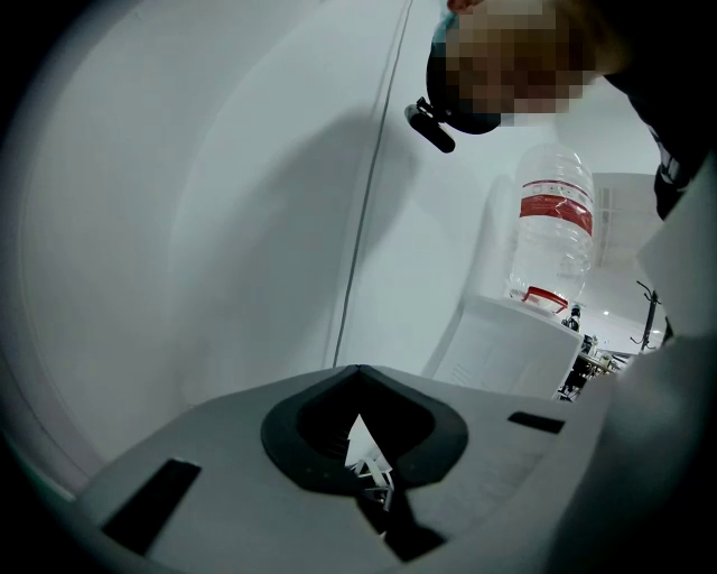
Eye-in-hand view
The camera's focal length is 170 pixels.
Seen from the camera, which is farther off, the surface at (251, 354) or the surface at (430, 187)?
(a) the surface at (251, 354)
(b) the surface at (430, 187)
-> b
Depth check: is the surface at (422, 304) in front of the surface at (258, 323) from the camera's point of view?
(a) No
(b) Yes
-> a
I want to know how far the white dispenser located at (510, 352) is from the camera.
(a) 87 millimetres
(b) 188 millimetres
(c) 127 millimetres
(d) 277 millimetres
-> d
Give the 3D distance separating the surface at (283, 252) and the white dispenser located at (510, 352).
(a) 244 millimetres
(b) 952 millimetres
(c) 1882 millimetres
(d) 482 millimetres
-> d
